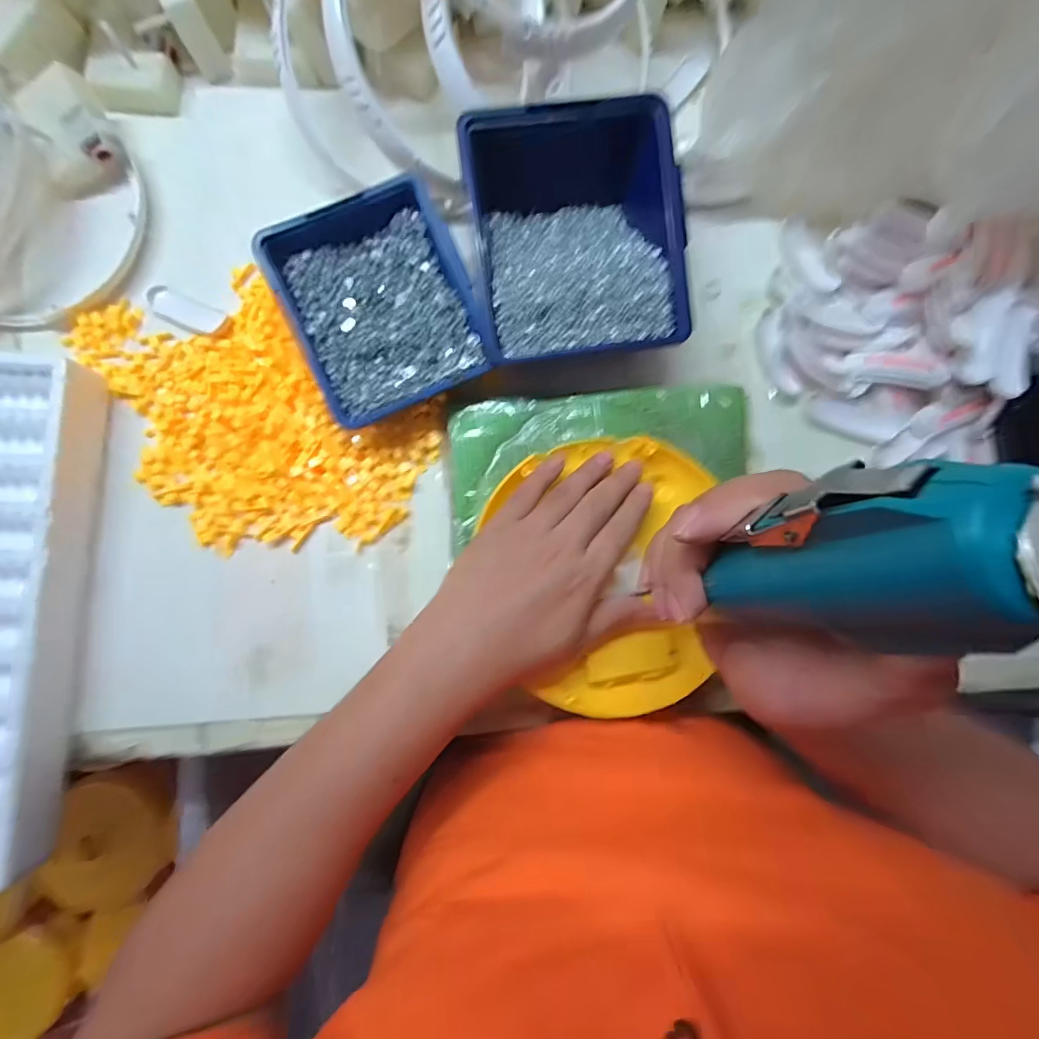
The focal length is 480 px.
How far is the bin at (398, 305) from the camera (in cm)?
33.6
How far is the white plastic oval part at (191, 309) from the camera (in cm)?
35.8
